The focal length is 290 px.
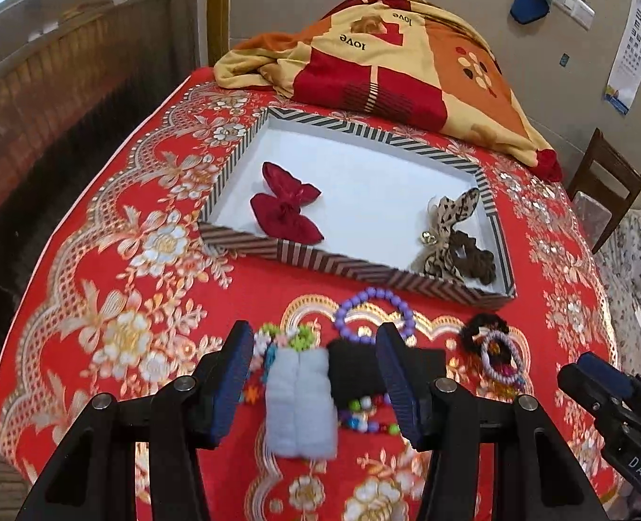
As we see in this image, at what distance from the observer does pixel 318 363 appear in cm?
20.1

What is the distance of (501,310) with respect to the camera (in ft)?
0.95

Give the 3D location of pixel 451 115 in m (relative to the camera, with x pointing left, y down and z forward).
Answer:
(-0.236, -0.259, 0.442)

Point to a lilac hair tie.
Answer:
(500, 353)

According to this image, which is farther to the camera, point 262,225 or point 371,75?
point 371,75

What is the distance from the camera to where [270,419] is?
17.6 centimetres

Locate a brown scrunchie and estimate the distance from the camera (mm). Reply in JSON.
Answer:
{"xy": [473, 258], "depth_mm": 293}

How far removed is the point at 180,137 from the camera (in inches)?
14.31

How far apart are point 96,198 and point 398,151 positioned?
41.6 centimetres

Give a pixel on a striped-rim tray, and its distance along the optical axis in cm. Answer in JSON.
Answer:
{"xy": [241, 246], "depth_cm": 26.2}

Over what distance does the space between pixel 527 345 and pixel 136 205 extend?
48.5 centimetres

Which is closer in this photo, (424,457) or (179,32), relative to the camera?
(424,457)

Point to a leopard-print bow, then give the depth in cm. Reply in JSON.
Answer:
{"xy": [450, 225], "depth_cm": 30.7}

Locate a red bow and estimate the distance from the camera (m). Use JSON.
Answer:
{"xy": [286, 208], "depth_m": 0.282}

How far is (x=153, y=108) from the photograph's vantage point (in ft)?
1.73

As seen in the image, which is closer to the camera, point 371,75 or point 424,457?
point 424,457

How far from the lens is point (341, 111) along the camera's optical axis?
456 mm

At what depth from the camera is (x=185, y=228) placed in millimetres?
281

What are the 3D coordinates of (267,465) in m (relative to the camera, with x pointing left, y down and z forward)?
(0.039, 0.155, 0.179)

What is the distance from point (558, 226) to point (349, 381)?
49.9 cm

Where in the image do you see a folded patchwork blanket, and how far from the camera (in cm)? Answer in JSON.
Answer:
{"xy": [393, 59], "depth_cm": 45.9}

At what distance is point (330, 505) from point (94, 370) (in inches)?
8.99

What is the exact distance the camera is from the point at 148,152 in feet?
1.11
